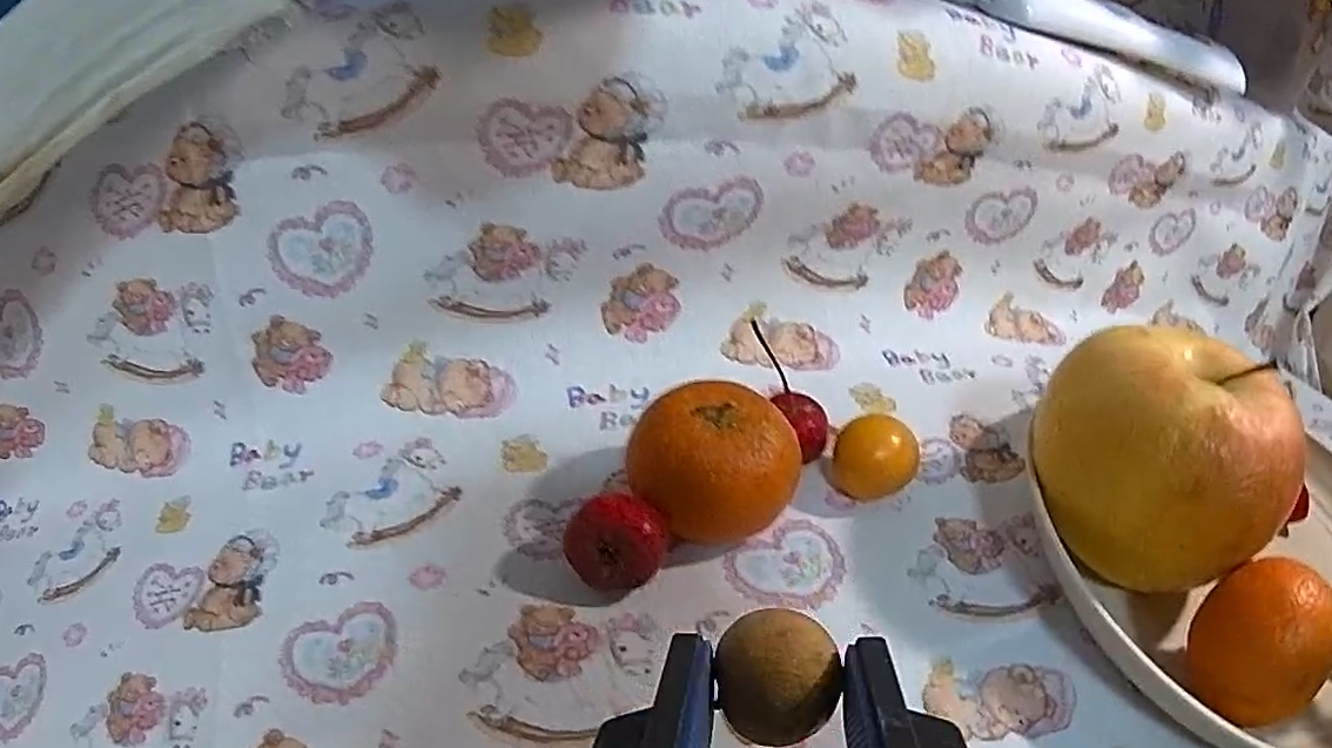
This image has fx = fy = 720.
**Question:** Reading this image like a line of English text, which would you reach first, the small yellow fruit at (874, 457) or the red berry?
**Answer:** the red berry

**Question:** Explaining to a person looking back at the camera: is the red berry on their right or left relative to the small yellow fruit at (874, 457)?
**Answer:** right

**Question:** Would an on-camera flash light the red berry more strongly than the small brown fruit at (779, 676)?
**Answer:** no

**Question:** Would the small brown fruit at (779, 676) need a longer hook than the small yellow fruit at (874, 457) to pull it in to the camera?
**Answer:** no

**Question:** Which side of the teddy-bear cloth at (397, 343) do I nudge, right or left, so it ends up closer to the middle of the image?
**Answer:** left

